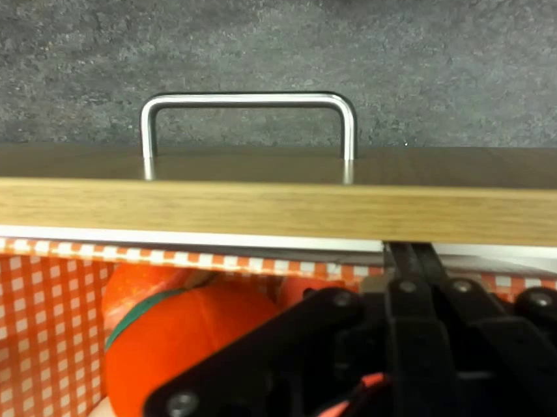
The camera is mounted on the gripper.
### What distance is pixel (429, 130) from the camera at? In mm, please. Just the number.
923

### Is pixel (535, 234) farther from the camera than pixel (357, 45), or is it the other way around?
pixel (357, 45)

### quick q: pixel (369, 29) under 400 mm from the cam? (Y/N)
N.

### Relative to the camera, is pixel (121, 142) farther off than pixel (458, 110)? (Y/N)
Y.

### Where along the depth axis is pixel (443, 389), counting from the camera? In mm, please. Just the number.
81

